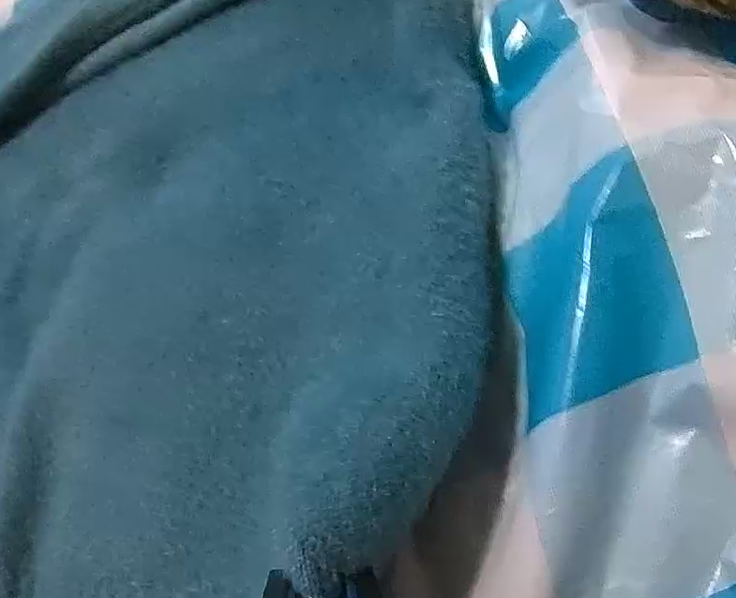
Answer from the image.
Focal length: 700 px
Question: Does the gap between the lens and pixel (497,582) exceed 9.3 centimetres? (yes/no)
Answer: Yes.

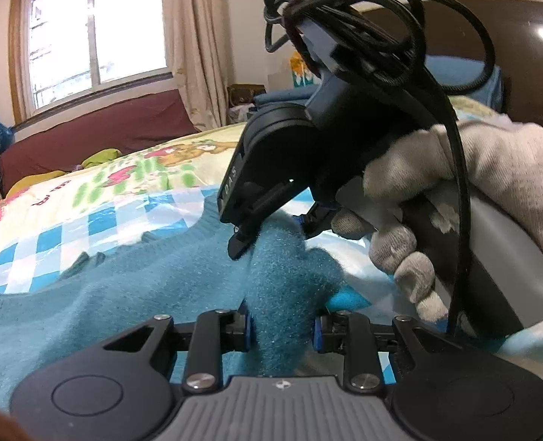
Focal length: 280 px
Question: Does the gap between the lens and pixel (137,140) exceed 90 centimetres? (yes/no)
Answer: Yes.

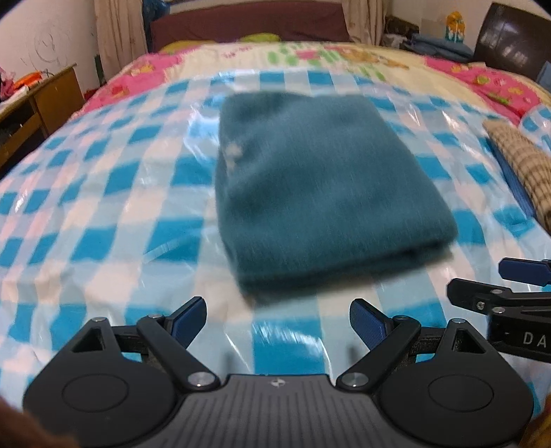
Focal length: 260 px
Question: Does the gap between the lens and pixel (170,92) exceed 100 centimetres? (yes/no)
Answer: No.

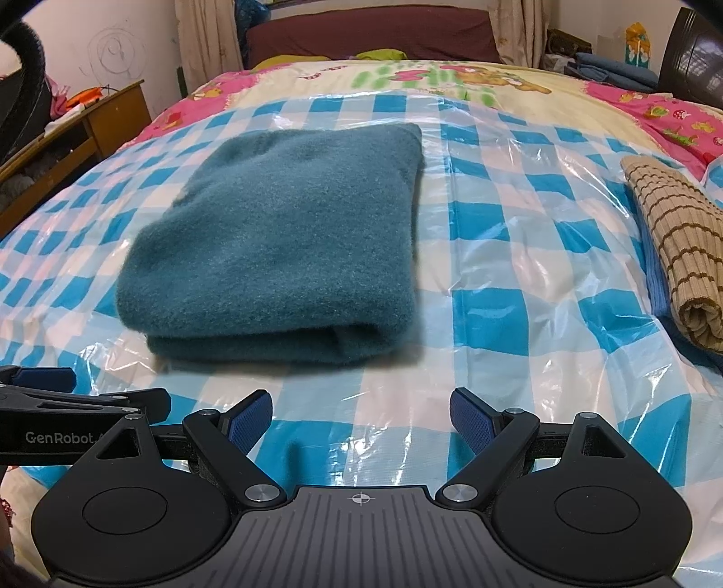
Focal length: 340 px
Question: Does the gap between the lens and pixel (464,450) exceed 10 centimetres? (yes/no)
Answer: Yes.

